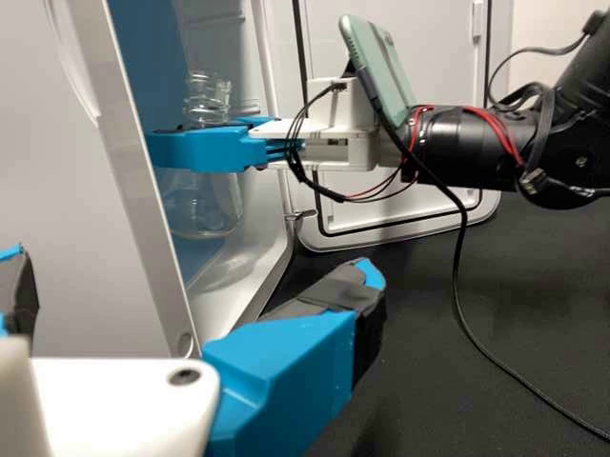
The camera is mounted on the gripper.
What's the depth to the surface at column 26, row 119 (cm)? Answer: 21.1 centimeters
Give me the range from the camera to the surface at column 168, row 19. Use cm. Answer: 40.7 centimeters
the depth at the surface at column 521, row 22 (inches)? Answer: 21.2 inches
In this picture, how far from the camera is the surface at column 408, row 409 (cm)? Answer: 29.1 centimeters
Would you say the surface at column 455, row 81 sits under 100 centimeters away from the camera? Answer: Yes
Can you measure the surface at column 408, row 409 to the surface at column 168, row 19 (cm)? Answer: 39.4 centimeters
